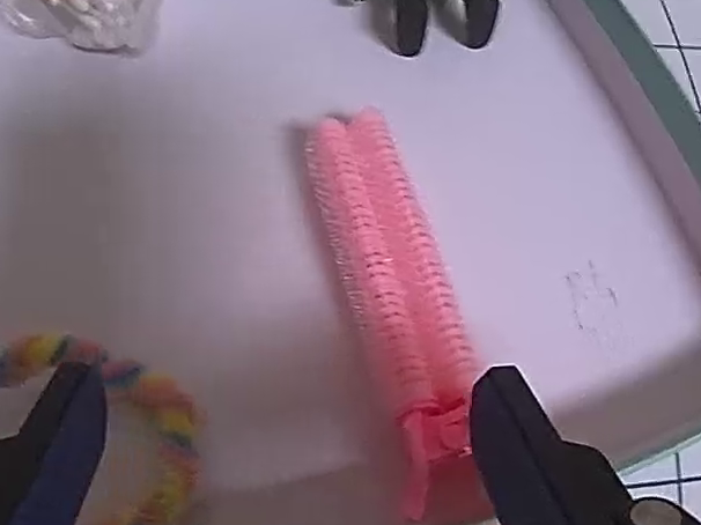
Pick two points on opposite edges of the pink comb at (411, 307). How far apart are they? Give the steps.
Real size ≈ 2.3 cm
Edge pixels: (357, 323), (454, 296)
Size in pixels = √((454 - 357)² + (323 - 296)²) = 101 px
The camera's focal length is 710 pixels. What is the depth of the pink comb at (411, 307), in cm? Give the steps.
Distance = focal length × real size / size in pixels = 710 × 2.3 / 101 = 16.2 cm
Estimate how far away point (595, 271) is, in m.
0.18
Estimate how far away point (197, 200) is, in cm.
21.0
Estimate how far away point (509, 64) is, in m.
0.22
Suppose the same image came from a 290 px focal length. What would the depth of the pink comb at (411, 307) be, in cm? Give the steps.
Distance = focal length × real size / size in pixels = 290 × 2.3 / 101 = 6.6 cm
